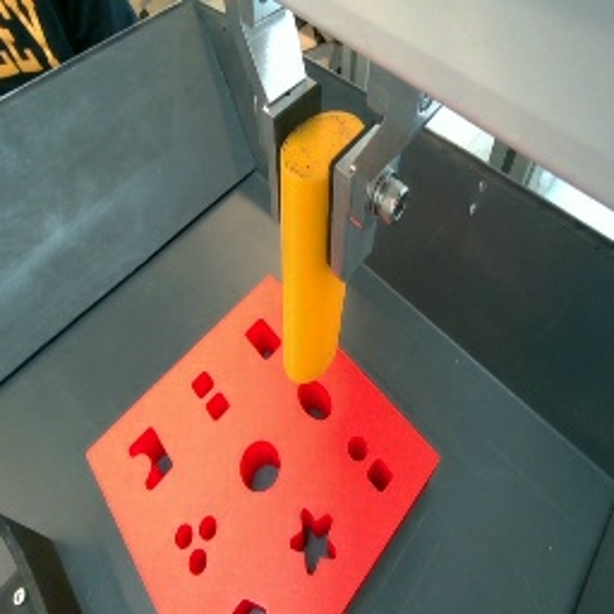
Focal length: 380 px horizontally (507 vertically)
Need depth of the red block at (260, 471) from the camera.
14.4 inches
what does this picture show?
a gripper holds a yellow peg over a red board full of shaped holes inside a grey bin.
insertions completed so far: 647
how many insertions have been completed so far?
647 insertions
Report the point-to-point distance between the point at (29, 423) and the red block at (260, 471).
10.5 inches
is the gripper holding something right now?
yes, it has an object clamped between its metal jaws.
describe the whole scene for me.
a metal gripper is holding a yellow rod-like piece above a red board with variously shaped holes cut in it. the board sits in a dark grey bin with raised walls. part of someone's dark clothing with yellow lettering shows in the top left corner.
